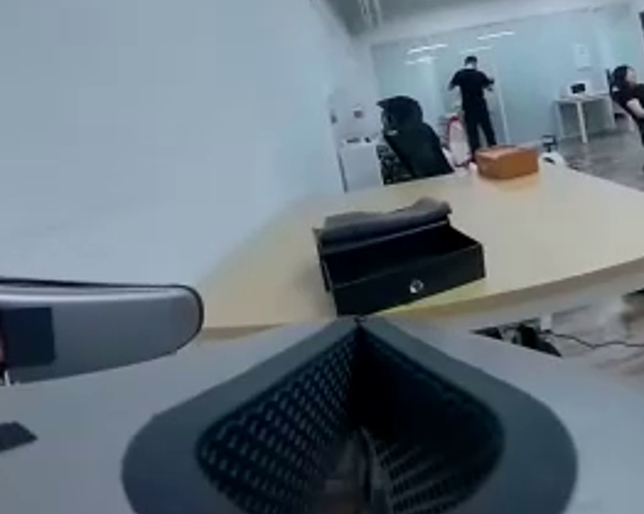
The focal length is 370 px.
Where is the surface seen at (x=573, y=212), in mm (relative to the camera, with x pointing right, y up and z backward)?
(512, 62, -662)

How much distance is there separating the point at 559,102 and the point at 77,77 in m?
5.136

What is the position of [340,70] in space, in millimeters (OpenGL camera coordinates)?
(150, 1756, -3207)

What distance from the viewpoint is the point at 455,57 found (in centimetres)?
402.8

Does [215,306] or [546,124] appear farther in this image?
[546,124]

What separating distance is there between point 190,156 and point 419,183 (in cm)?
82.5

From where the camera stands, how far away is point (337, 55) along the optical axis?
315.6 centimetres

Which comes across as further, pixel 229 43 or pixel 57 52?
pixel 229 43

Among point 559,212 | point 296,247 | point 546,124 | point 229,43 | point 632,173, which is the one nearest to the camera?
point 559,212

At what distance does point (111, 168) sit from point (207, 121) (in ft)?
1.344

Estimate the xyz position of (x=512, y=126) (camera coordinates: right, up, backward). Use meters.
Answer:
(2.480, 1.578, -4.193)

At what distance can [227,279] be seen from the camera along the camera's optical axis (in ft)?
2.780

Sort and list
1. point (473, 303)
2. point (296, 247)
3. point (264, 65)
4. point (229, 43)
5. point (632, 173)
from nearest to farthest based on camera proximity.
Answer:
point (473, 303) → point (296, 247) → point (229, 43) → point (264, 65) → point (632, 173)

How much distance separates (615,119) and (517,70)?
5.355 feet

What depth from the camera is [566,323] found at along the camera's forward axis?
4.772 ft

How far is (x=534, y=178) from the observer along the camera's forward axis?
3.233ft

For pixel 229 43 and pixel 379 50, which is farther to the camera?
pixel 379 50

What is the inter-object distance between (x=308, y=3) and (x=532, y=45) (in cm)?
330.3

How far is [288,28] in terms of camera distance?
1819mm

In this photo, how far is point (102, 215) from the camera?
63.9 centimetres

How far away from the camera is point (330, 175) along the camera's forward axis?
238.6 cm

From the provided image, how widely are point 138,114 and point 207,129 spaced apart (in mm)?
284

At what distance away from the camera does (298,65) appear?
76.71 inches
